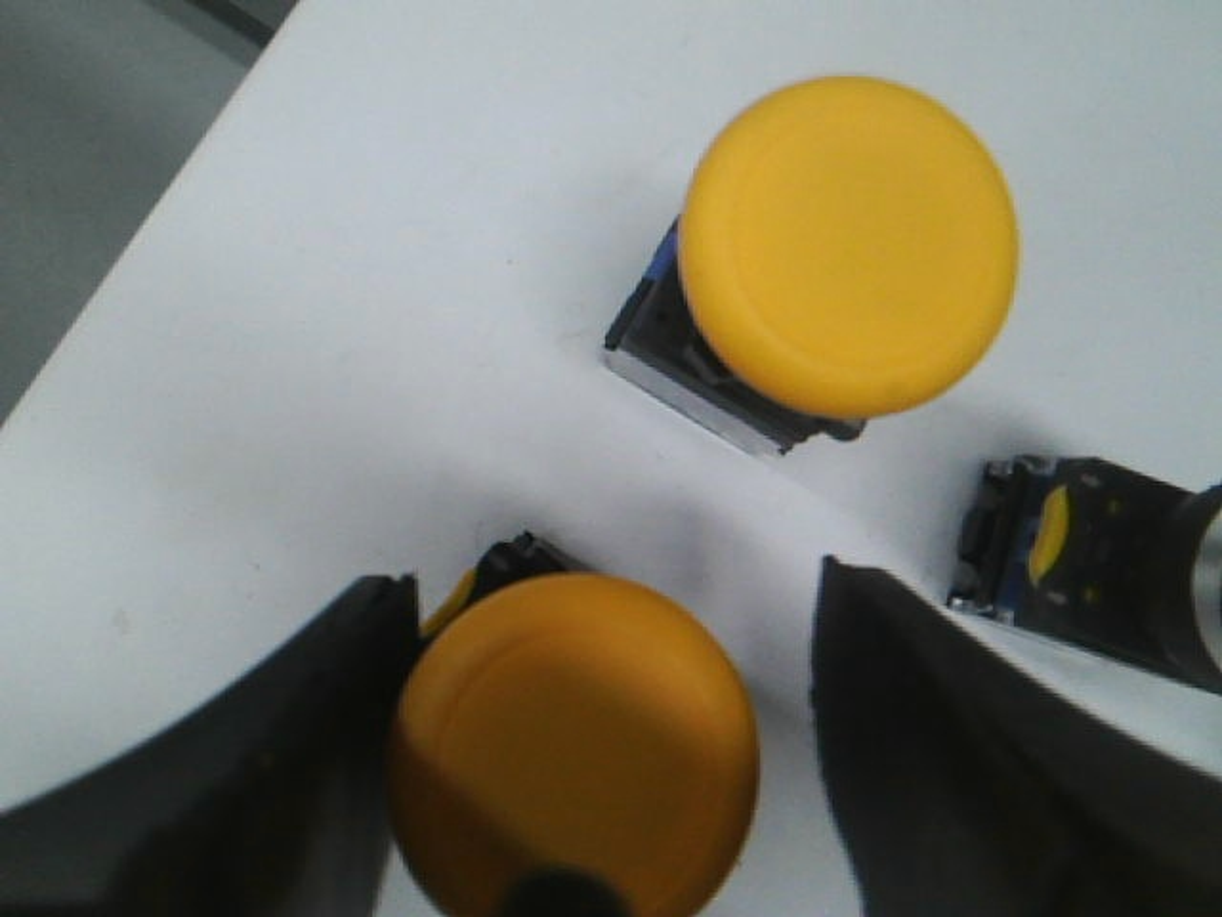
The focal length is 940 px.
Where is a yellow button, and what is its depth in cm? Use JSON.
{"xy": [575, 746], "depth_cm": 9.4}
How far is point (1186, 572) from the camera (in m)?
0.128
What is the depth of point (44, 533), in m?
0.162
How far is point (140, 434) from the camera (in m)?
0.165
